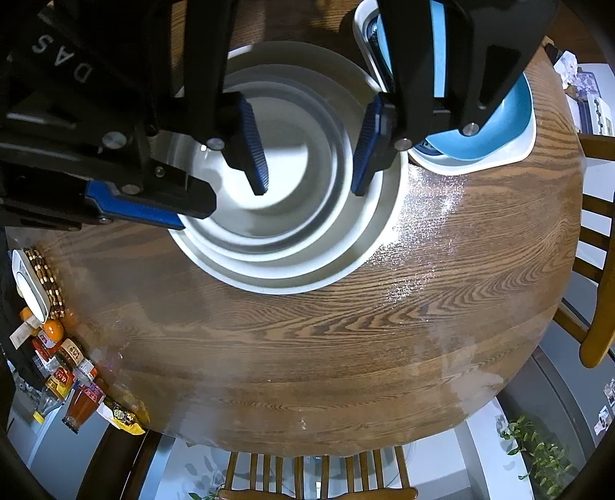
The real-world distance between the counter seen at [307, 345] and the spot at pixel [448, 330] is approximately 15.5 centimeters.
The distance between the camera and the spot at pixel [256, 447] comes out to 36.8 centimeters.
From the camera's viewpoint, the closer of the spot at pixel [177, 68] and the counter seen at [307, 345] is the spot at pixel [177, 68].
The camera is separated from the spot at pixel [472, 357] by 23.3 centimeters.
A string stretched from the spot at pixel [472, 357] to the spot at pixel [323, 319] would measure 22.4 centimeters.
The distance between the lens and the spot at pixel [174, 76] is 12.9 centimeters.
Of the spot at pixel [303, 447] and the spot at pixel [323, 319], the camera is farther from the spot at pixel [303, 447].
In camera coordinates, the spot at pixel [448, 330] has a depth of 21.3 centimeters.
